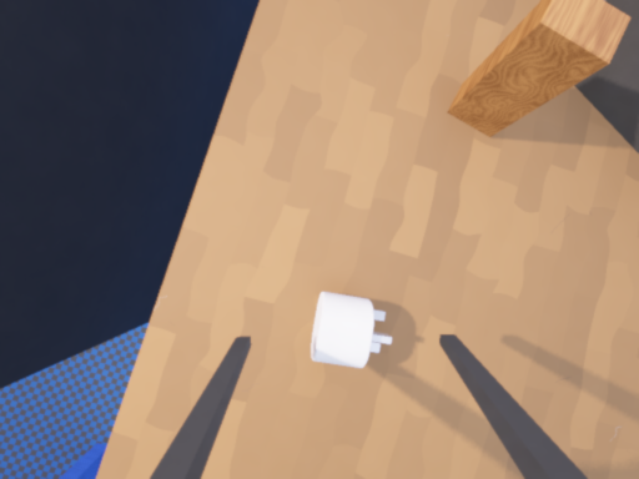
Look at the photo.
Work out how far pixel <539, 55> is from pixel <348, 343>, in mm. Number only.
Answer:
189
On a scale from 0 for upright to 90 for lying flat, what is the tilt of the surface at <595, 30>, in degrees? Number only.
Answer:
90
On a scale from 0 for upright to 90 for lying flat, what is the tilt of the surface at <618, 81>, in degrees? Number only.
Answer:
0
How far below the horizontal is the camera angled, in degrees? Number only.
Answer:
85
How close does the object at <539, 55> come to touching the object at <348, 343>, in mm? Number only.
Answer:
158
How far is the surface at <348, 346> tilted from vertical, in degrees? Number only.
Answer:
85
